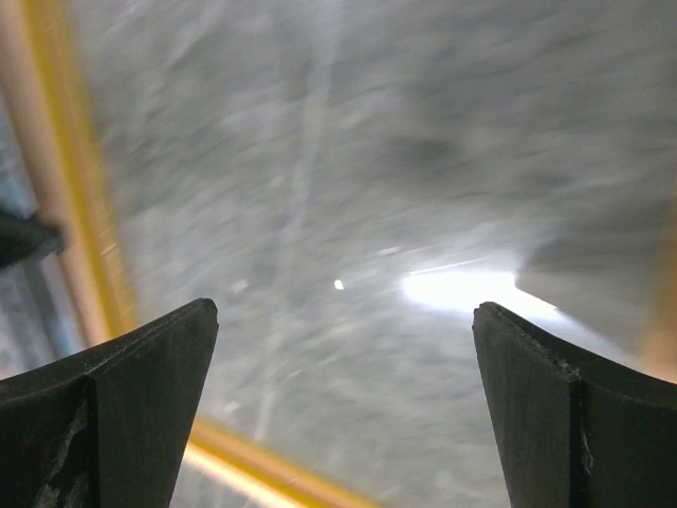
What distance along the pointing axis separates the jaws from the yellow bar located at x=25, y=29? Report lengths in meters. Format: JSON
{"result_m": 0.186}

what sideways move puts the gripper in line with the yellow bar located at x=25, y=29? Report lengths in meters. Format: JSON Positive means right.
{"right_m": -0.191}

